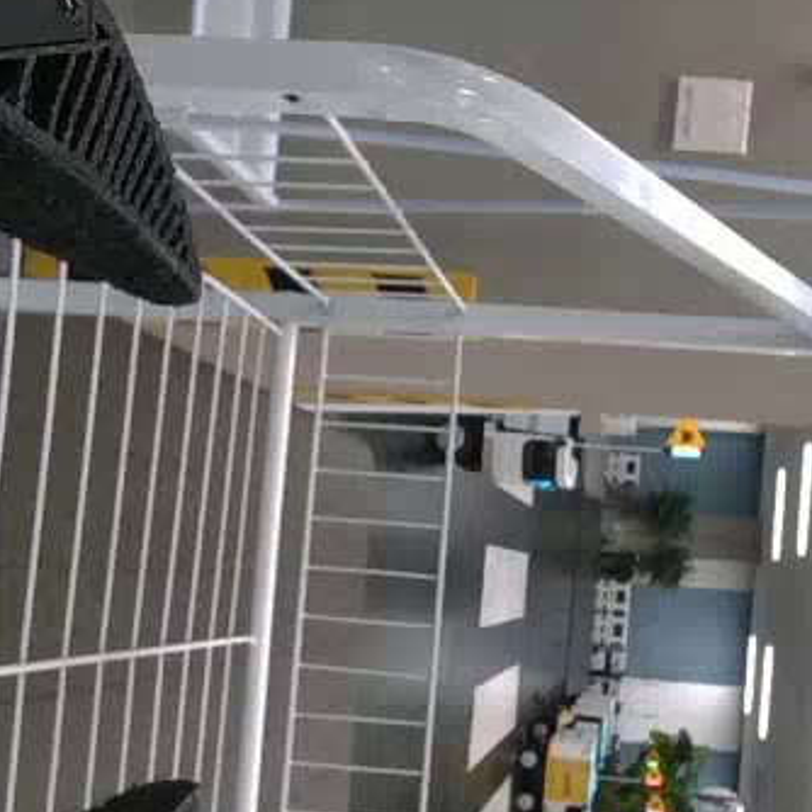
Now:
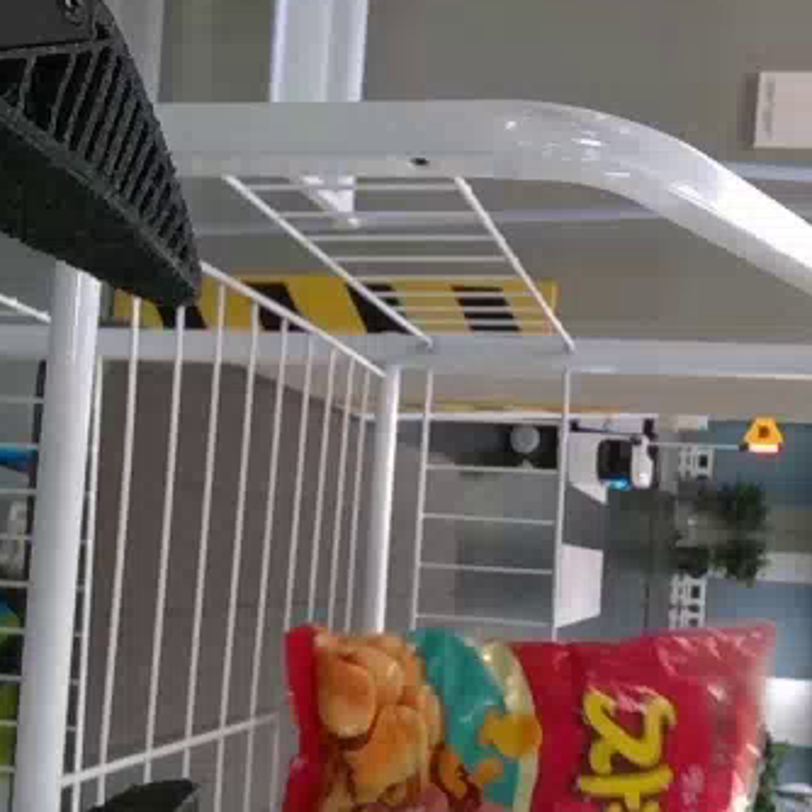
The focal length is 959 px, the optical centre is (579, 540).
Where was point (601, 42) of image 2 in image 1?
[521, 38]
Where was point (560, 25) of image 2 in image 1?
[481, 19]
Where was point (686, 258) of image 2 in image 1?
[600, 257]
